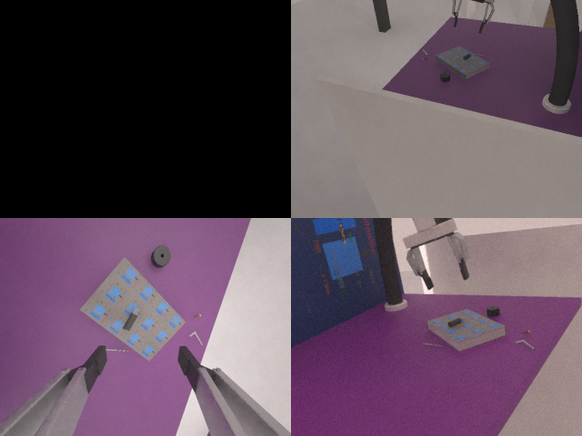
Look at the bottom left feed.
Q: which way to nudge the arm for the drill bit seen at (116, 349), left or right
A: Left, that's it.
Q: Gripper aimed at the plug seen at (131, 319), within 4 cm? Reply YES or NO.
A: YES
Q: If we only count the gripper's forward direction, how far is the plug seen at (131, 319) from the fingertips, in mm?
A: Close to 110 mm.
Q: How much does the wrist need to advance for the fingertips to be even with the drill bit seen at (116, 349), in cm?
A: 13.2 cm ahead.
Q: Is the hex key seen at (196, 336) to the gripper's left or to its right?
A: Looks like right.
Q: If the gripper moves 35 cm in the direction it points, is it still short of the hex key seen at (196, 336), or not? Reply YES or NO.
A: NO
